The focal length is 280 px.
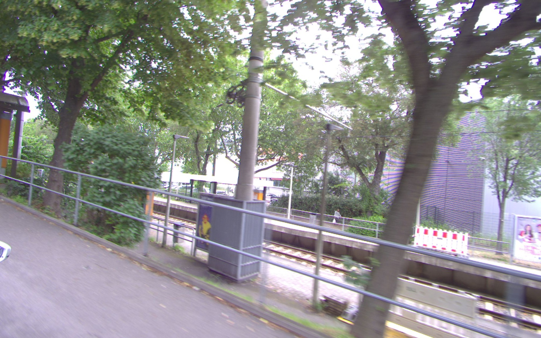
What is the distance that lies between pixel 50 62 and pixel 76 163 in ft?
6.94

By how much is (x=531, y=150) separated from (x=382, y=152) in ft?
31.4

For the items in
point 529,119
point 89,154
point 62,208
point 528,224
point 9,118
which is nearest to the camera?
point 529,119

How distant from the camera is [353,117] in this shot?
626 cm

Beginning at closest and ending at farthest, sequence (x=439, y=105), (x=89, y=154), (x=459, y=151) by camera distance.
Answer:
(x=439, y=105), (x=89, y=154), (x=459, y=151)

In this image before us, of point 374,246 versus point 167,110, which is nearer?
point 167,110

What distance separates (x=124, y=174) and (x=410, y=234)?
16.8 ft

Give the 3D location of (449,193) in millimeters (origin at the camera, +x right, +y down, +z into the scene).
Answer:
(17704, 1573, 27671)

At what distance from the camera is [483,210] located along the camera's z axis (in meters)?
24.8

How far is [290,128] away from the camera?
26.1m

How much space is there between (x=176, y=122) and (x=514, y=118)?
819 centimetres

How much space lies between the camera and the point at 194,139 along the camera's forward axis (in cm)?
3891

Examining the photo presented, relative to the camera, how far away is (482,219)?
2483 centimetres

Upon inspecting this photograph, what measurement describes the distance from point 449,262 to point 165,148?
39219 millimetres

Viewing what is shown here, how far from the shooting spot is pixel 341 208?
2910 centimetres

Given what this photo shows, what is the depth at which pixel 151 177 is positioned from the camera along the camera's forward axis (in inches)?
232

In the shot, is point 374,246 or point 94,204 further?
point 374,246

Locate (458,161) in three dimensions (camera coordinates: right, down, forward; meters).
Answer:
(18.18, -1.38, 27.08)

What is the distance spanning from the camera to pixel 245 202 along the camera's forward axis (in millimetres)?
7469

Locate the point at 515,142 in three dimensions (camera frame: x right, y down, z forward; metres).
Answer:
(4.60, -0.63, 5.24)

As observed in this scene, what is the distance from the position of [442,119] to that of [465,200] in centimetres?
2866

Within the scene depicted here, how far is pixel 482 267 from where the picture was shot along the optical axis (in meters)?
11.2

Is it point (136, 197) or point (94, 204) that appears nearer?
point (94, 204)
